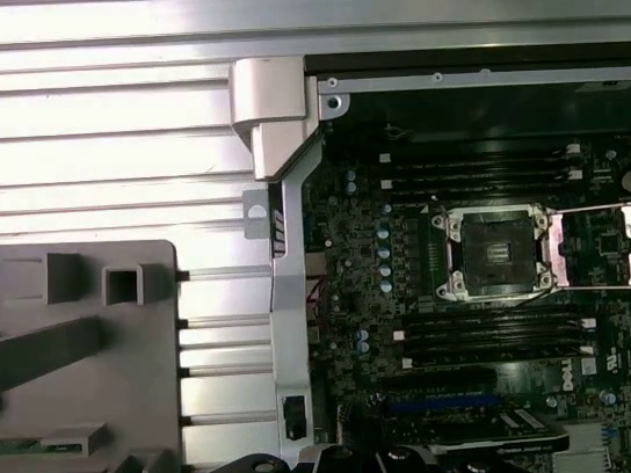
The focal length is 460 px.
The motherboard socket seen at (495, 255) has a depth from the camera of 358 millimeters.
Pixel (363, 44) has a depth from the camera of 388 millimeters.
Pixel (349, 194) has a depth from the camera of 364 millimeters.
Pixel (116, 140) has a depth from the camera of 389 millimeters.
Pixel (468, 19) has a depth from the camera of 386 millimeters.
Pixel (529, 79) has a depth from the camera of 215 millimeters.
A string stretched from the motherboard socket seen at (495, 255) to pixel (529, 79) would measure 174 millimeters.
